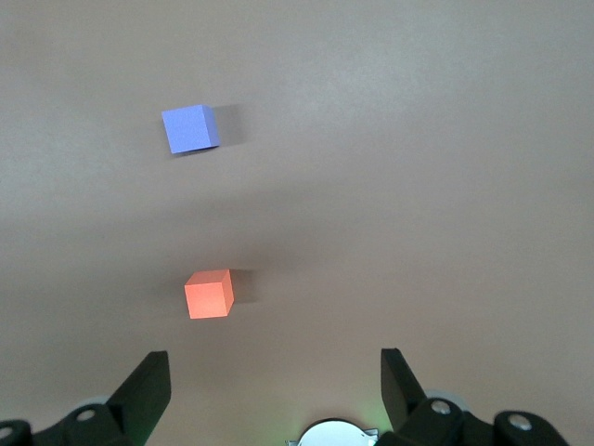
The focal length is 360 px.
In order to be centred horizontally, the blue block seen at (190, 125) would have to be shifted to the right.
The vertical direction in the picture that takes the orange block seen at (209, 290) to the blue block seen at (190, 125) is up.
